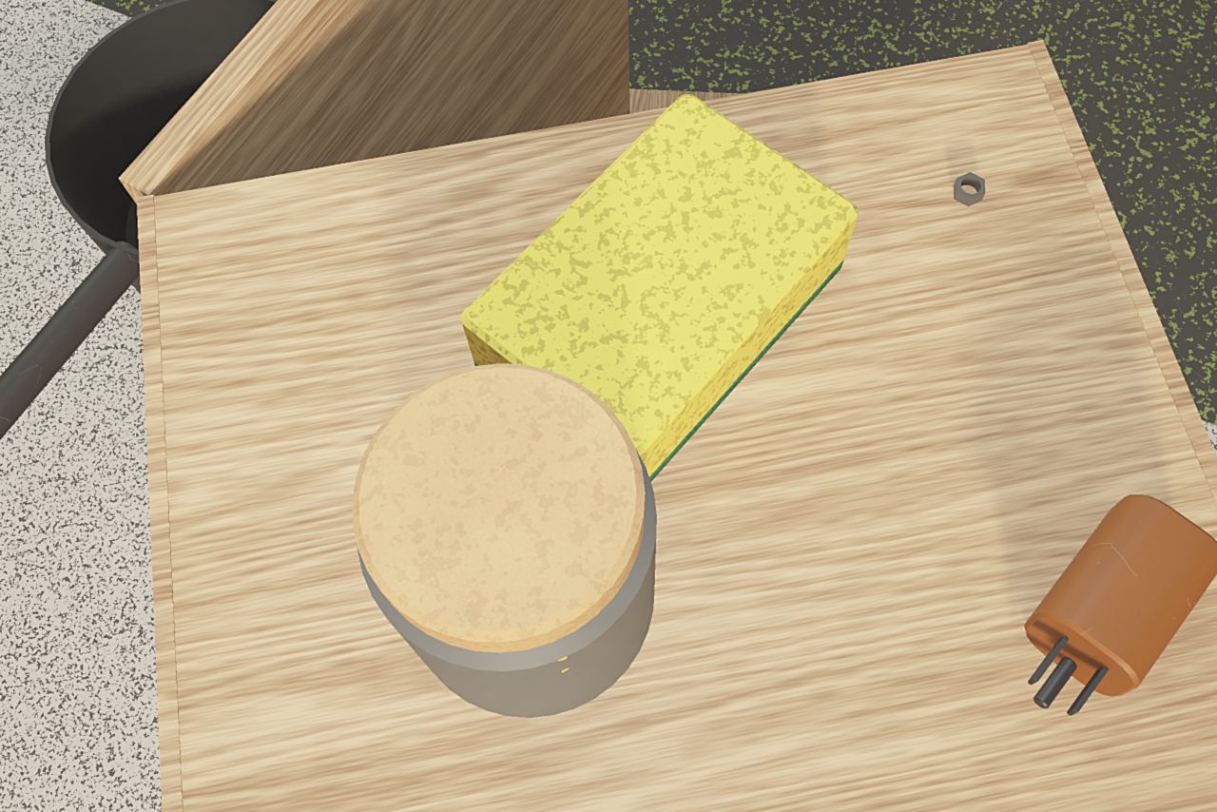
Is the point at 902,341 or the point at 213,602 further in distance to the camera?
the point at 902,341

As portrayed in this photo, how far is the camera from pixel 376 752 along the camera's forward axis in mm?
350

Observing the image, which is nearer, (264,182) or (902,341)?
(902,341)

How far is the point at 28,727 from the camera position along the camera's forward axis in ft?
2.35

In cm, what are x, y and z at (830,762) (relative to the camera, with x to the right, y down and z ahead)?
(6.4, 10.2, 34.6)

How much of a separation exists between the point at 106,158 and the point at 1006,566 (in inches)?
26.63

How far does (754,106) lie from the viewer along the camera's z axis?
436 millimetres

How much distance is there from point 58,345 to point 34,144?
0.927 feet

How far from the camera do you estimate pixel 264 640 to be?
0.36 m

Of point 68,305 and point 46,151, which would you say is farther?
point 46,151

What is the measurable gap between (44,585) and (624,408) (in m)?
0.55

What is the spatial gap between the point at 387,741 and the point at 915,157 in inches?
10.39

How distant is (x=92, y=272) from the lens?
0.70 metres

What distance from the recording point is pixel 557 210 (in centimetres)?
42.1

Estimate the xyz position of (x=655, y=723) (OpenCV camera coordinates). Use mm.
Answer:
(14, 92, 351)

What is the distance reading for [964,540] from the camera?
14.58 inches

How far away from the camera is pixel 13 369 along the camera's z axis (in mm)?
660
